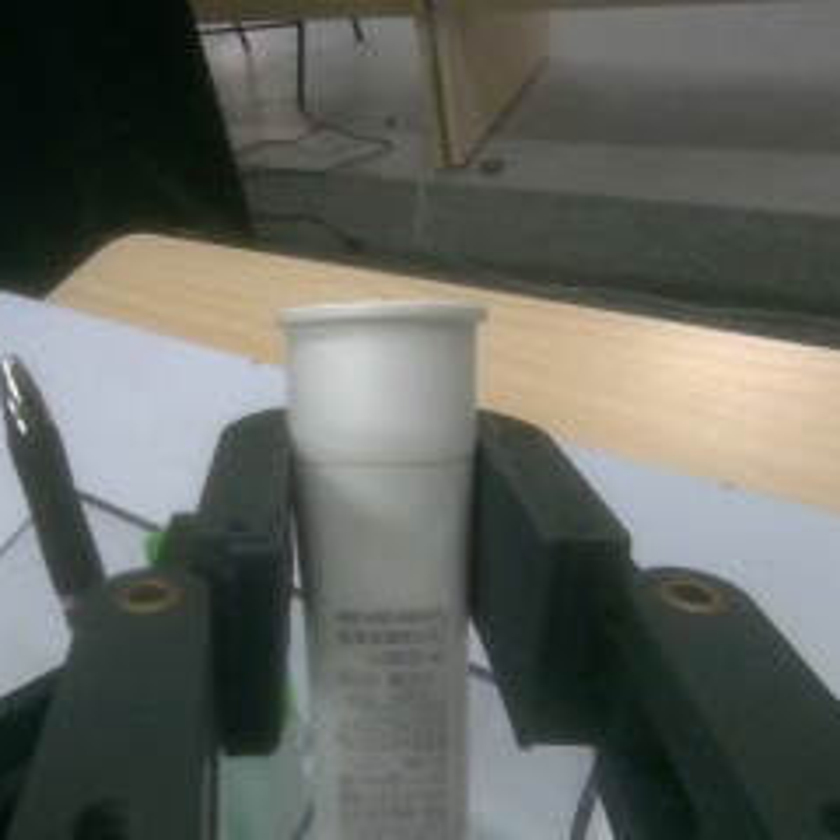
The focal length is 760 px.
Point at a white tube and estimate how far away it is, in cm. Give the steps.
Position in the image: (379, 358)
Opposite edges: (306, 572), (463, 572)
Span in pixels = 463 - 306 = 157 px
Actual span: about 1.7 cm
Depth = focal length * actual span / span in pixels = 760 * 1.7 / 157 = 8.2 cm
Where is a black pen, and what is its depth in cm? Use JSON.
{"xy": [40, 463], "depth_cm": 16.3}
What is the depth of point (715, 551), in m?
0.239
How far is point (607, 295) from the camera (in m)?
1.335
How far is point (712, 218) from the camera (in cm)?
139.8
